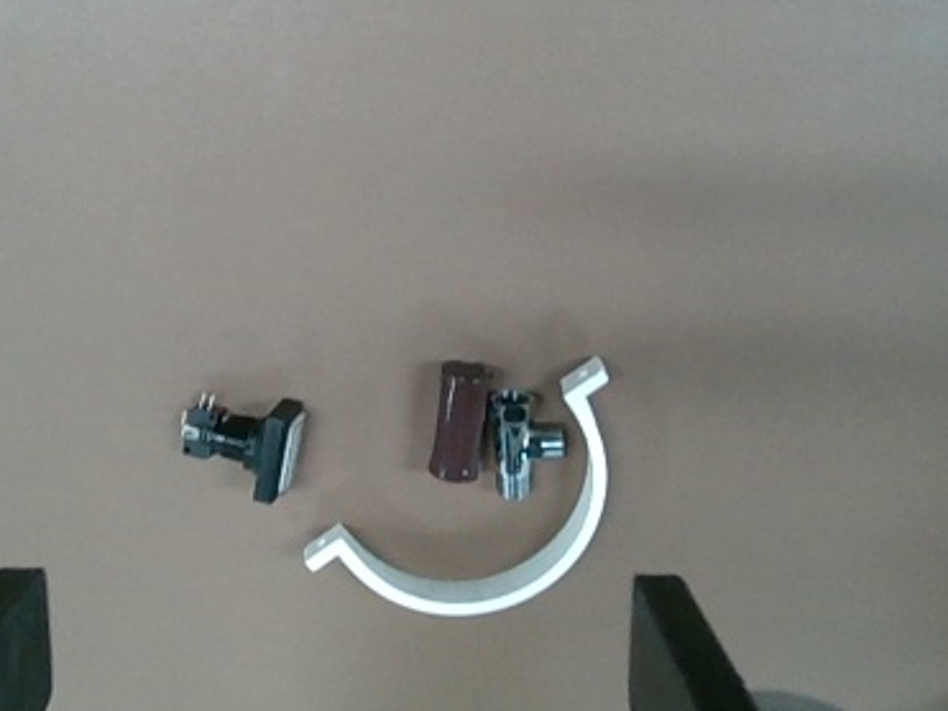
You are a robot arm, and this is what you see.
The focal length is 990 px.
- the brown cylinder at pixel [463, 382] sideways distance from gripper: right 4.3 centimeters
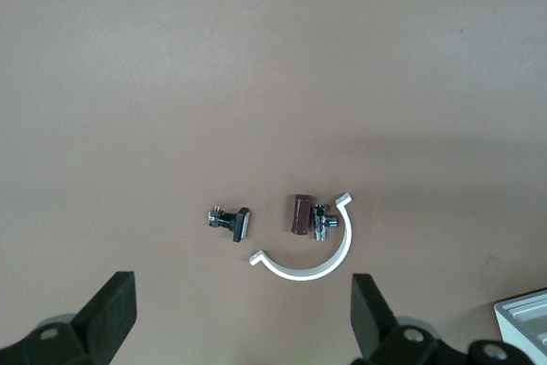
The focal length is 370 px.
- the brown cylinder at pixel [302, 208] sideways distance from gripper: right 6.7 centimeters
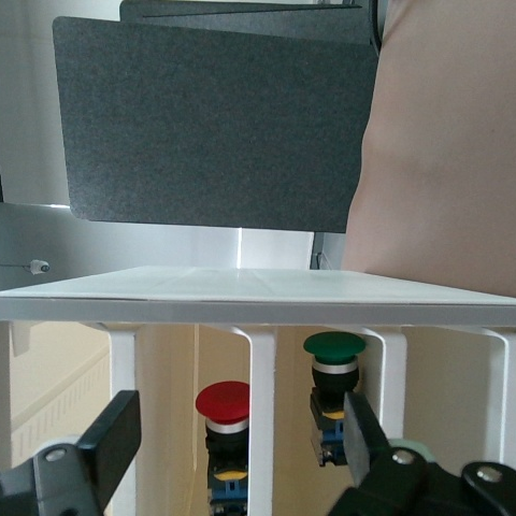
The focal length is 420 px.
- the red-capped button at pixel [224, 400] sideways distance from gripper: left 1.5 centimeters
